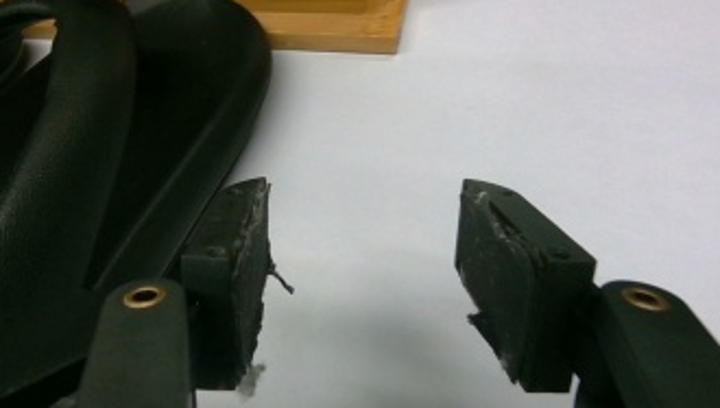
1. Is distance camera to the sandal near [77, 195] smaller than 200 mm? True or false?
True
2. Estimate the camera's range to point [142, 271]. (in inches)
Roughly 6 in from the viewpoint.
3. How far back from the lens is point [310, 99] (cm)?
Depth: 21 cm.
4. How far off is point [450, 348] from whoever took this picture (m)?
The depth is 0.14 m.
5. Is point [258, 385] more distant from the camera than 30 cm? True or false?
False
